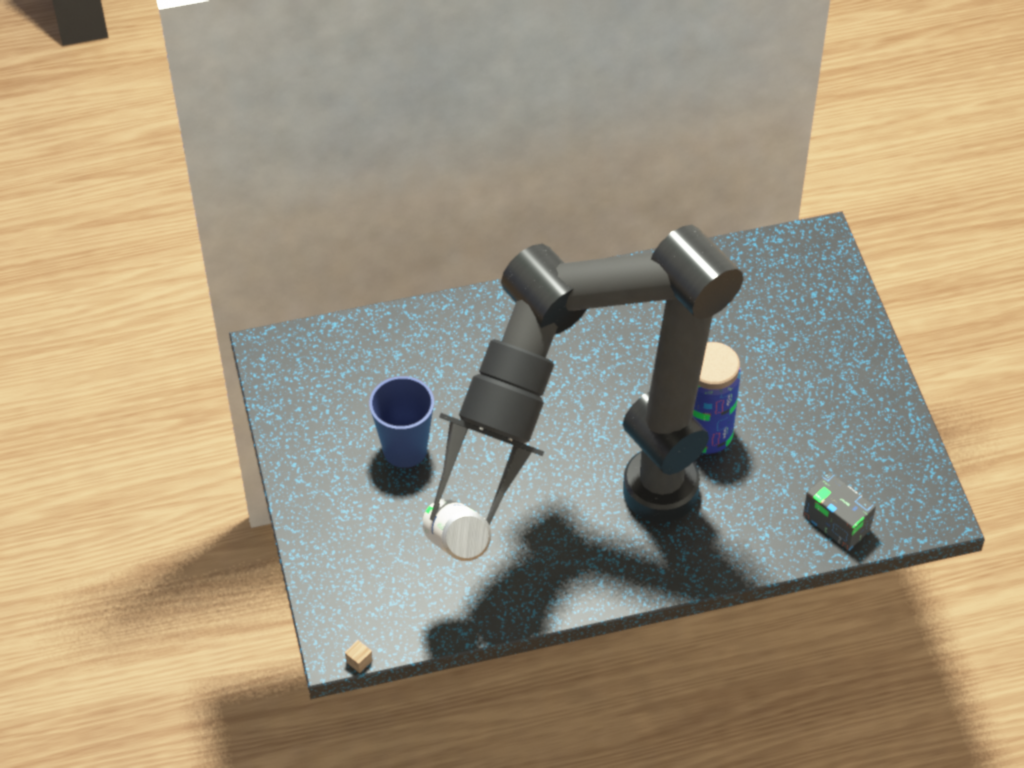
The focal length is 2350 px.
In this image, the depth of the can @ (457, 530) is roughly 8.1 feet.
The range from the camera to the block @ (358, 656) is 8.6 feet.
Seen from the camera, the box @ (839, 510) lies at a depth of 8.9 feet.
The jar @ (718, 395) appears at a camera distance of 8.9 feet.
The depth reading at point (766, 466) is 9.2 feet.
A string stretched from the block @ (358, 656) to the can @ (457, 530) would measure 0.8 feet.
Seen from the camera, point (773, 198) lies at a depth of 10.6 feet.
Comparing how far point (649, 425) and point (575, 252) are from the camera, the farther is point (575, 252).
